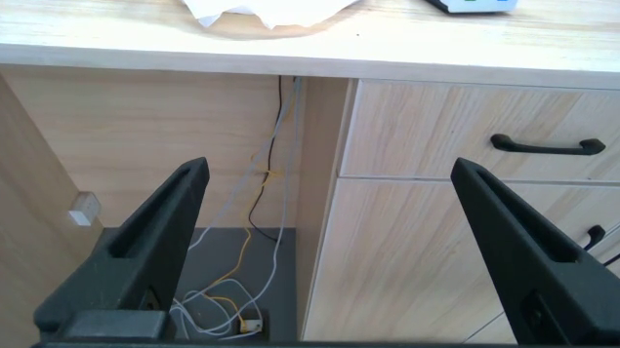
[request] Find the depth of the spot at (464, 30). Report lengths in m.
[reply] 0.34 meters
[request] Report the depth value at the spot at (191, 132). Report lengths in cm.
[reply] 91 centimeters
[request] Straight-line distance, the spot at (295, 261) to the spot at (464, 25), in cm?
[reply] 96 centimeters
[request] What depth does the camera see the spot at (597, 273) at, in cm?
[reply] 8 centimeters
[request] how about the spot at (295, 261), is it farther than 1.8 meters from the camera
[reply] no
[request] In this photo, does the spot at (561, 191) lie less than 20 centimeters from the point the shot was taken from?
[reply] no
